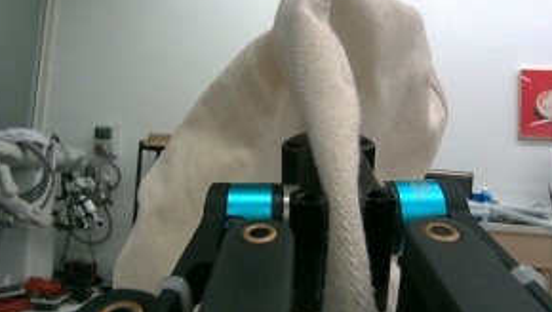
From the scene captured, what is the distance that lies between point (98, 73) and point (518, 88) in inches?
125.36

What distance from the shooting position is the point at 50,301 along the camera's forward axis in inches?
100.42

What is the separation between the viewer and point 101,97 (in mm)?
3362

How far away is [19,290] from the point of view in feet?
8.370

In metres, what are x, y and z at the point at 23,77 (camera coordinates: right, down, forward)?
(-1.990, -0.625, 3.267)

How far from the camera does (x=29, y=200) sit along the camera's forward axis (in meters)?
2.523

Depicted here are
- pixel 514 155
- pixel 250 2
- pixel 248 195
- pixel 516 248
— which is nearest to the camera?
pixel 248 195

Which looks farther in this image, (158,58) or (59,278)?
(158,58)

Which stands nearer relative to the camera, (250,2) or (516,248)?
(516,248)

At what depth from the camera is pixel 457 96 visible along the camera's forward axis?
2871 millimetres

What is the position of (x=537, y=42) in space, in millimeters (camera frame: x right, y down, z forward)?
(1811, -784, 2807)

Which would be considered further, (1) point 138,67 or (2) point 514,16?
(1) point 138,67

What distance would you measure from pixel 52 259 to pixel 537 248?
9.853ft

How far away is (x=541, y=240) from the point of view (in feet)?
7.402

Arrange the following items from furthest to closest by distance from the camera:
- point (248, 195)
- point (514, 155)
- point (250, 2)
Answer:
point (250, 2) > point (514, 155) > point (248, 195)

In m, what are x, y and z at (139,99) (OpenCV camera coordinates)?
(-1.082, -0.448, 3.302)

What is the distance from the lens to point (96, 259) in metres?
3.194

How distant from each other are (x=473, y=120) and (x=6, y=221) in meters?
3.090

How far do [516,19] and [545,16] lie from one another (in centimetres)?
18.8

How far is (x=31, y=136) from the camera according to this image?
2.692m

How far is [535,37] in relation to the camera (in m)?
2.811

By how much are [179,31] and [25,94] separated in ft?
4.357

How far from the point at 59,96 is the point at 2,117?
470 millimetres
